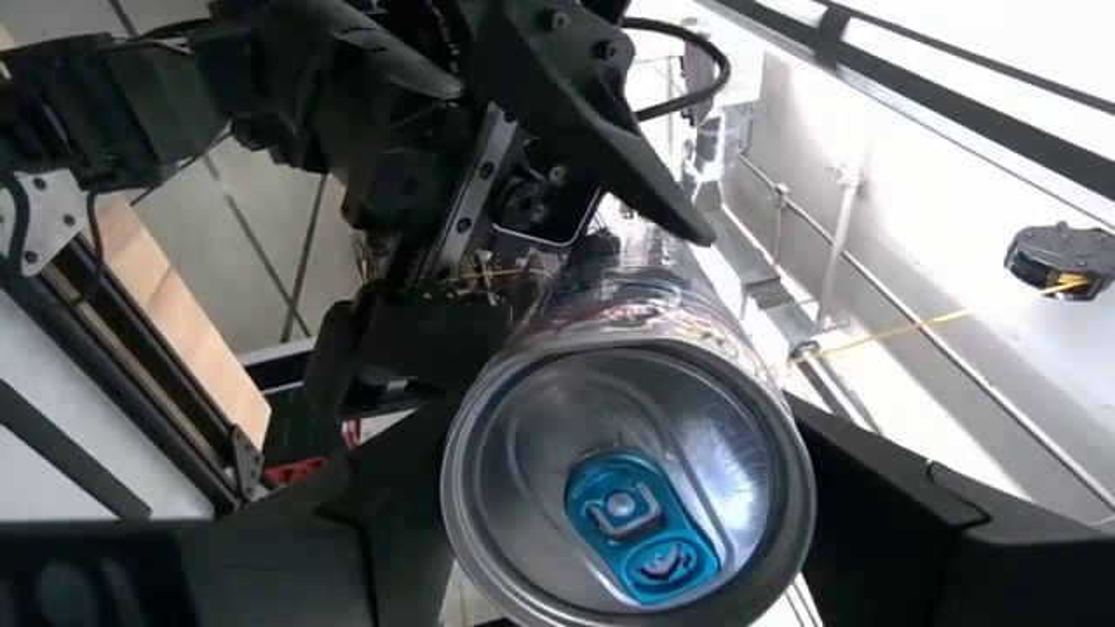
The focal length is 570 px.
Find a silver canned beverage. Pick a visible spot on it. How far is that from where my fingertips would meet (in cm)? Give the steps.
Where the fingertips would meet: pixel (619, 413), depth ≈ 10.9 cm
Silver canned beverage: pixel (629, 497), depth ≈ 8.0 cm
Ahead = object depth - fingertip depth = 8.0 - 10.9 = -2.9 cm
Right of the fingertips ≈ -0.1 cm
Down from the fingertips ≈ 0.7 cm
Distance = sqrt(ahead^2 + right^2 + down^2) = sqrt((-2.9)^2 + (-0.1)^2 + 0.7^2) = 3.0 cm
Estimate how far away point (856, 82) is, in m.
1.415
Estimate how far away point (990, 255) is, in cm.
182.5
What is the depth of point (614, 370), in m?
0.081
